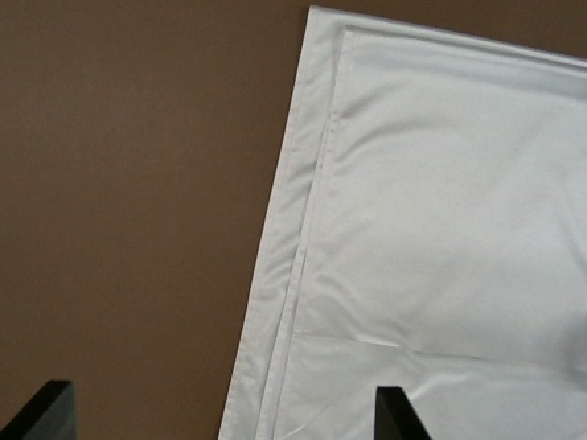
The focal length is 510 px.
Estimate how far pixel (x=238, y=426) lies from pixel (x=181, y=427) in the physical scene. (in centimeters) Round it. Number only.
7
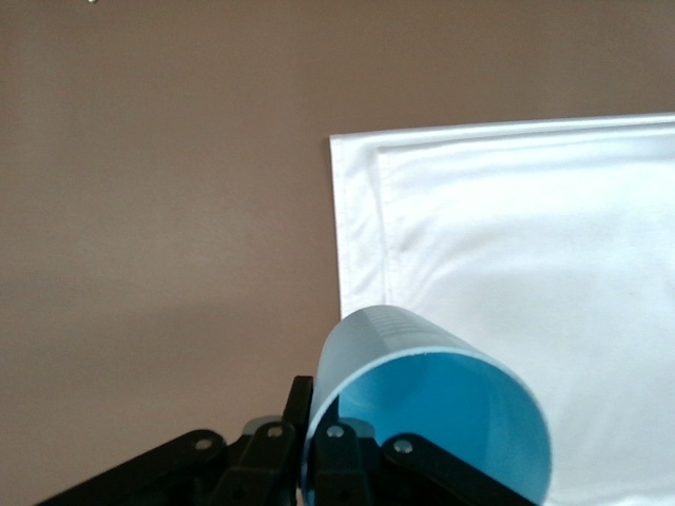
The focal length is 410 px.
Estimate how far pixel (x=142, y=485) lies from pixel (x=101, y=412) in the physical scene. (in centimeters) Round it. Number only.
37
